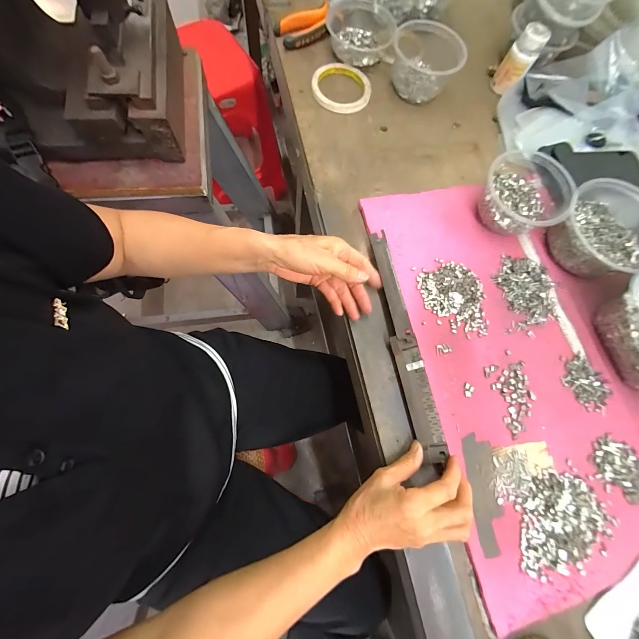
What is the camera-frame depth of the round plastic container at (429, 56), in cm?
48.0
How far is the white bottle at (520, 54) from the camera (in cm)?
47.9
